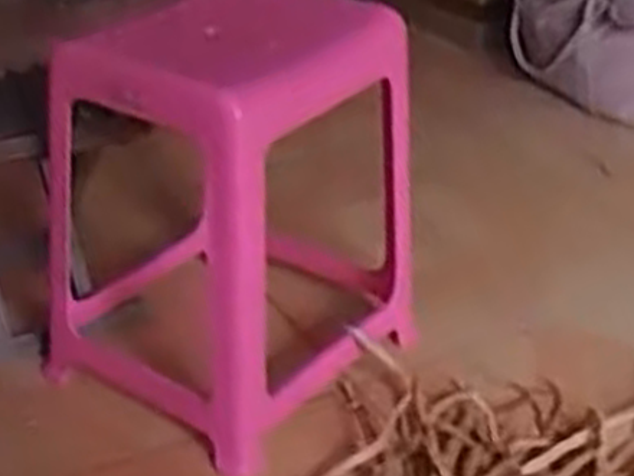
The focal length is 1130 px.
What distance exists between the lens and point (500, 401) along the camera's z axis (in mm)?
1405

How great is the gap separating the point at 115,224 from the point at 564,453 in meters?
0.76

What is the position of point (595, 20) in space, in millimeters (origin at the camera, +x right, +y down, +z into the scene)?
(461, -362, 2003)

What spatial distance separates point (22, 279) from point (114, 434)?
0.33 m

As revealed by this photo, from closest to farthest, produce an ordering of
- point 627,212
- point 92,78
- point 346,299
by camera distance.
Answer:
point 92,78 < point 346,299 < point 627,212

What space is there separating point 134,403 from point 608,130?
1024 mm

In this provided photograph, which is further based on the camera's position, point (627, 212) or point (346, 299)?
point (627, 212)

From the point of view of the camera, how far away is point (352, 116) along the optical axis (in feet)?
6.56

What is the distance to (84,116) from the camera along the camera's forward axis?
130.6 centimetres

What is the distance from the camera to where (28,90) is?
4.719ft

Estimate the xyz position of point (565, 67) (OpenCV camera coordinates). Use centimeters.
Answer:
(43.6, -30.2, 211.4)

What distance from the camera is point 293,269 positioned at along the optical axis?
154.5 cm

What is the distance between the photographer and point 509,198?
1737 mm

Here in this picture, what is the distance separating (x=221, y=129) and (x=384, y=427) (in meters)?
0.41

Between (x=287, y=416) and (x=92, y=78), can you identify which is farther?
(x=287, y=416)

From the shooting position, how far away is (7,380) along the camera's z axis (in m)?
1.38

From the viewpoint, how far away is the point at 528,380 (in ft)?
4.71

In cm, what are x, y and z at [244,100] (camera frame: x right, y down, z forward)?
(-7.3, -13.7, 112.9)

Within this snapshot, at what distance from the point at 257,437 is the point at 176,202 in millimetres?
498

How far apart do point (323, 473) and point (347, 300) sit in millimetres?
289

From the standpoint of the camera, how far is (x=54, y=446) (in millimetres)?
1307

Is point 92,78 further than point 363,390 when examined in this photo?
No

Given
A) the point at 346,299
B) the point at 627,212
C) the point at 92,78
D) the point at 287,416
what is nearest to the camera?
the point at 92,78
